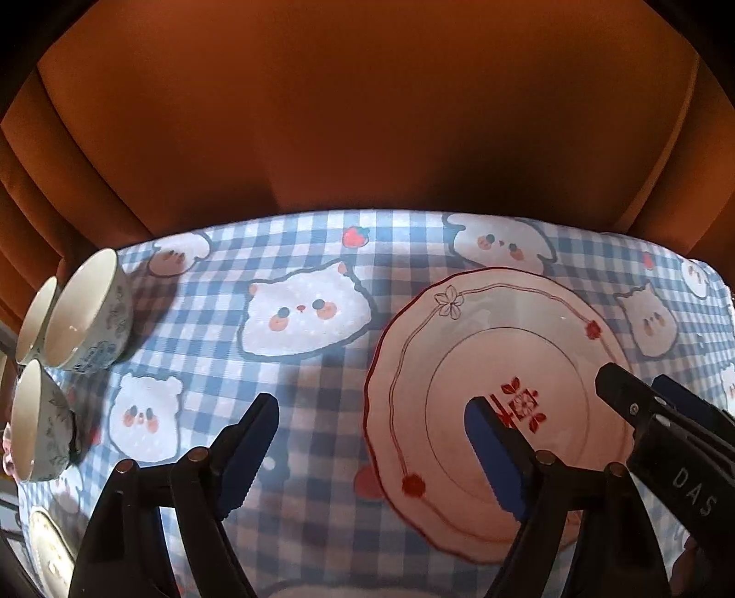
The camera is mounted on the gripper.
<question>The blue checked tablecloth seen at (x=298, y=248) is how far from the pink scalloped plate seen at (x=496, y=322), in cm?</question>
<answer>around 17.4 cm</answer>
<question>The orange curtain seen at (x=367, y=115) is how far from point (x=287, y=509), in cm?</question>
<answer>around 27.4 cm</answer>
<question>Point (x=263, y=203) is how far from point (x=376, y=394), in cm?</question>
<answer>around 22.1 cm</answer>
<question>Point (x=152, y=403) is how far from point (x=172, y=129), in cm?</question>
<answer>around 23.3 cm</answer>
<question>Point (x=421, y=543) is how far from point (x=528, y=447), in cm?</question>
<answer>around 9.9 cm</answer>
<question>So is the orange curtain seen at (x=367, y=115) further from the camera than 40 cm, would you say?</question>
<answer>no</answer>
